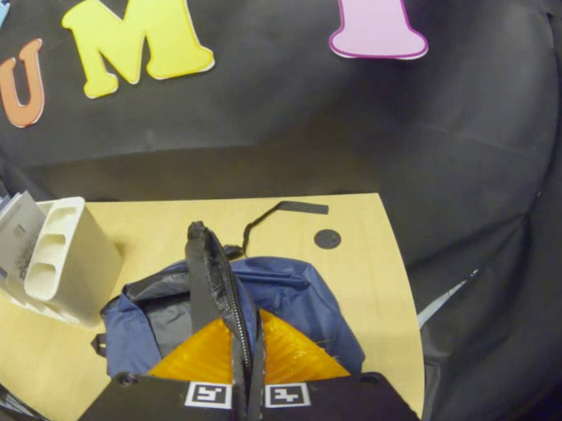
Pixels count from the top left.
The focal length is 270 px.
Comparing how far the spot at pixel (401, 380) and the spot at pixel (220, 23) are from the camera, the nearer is the spot at pixel (401, 380).
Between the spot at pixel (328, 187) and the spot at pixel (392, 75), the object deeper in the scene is the spot at pixel (328, 187).
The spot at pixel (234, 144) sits 0.54 meters from the camera.
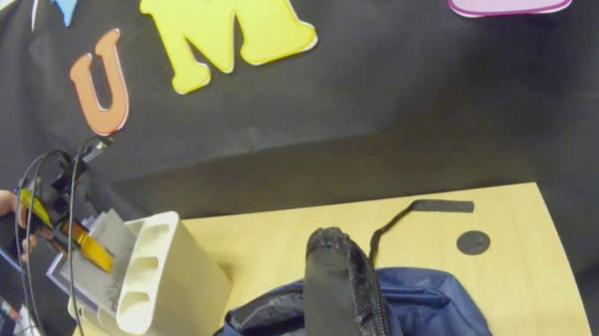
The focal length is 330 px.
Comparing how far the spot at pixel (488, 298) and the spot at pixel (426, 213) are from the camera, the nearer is the spot at pixel (488, 298).
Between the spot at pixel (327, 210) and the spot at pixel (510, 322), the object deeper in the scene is the spot at pixel (327, 210).
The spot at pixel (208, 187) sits 0.81 meters from the camera.
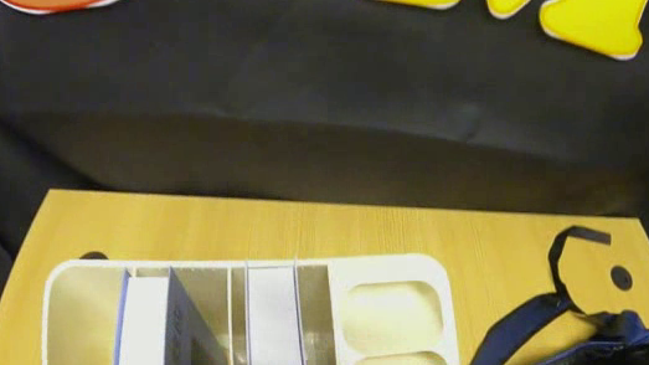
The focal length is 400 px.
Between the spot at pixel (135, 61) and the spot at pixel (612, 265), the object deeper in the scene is the spot at pixel (612, 265).
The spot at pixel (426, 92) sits 0.43 meters from the camera.
